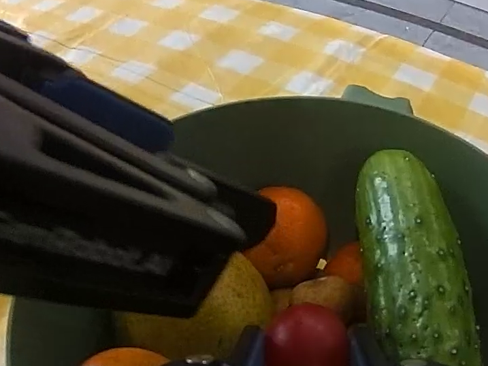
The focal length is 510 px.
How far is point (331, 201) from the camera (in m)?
0.235
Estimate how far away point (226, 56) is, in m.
0.386
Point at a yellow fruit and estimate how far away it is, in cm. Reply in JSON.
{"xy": [237, 301], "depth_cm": 17.6}
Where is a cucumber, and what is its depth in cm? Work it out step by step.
Location: (411, 252)
Endpoints: (365, 277), (463, 260)
Size in pixels = √((463 - 365)² + (277 - 260)²) = 99 px
Physical size ≈ 3.5 cm
Depth = focal length × physical size / size in pixels = 510 × 3.5 / 99 = 18.0 cm
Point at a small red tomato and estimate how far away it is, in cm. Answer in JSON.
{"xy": [305, 335], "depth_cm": 13.5}
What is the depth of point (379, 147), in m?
0.221
